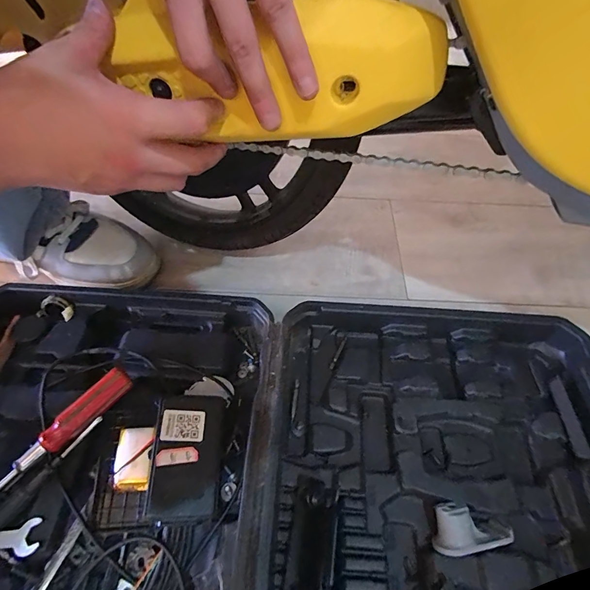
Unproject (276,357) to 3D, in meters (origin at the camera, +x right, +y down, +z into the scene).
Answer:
(-0.019, 0.063, 0.369)

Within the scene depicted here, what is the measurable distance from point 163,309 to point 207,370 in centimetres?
9.1

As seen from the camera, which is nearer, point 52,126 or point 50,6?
point 52,126

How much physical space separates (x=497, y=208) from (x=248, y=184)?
0.405 metres

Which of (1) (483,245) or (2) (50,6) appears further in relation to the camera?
(1) (483,245)

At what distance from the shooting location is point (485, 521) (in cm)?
31.9

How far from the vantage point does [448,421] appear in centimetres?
36.6

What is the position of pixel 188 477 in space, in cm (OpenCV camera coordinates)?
(-8.9, 15.2, 30.3)

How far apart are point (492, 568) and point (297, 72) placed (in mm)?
395

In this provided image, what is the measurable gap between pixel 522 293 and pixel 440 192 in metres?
0.215

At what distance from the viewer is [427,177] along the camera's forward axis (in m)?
0.614

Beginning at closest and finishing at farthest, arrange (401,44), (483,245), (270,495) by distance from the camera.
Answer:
(401,44) < (270,495) < (483,245)

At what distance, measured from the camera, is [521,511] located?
323 mm

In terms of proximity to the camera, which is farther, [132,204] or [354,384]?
[132,204]

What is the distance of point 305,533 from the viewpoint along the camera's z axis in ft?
0.979

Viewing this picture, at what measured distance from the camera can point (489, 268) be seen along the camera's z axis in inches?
20.09

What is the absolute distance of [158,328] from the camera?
0.413 m

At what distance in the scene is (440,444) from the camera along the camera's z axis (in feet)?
1.178

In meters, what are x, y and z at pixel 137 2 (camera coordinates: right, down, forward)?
(-0.107, -0.199, 0.247)

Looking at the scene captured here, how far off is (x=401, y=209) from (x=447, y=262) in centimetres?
11.7

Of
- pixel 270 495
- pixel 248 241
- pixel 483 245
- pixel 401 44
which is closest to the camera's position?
pixel 401 44

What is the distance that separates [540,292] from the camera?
483 millimetres

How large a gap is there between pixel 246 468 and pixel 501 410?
0.261m
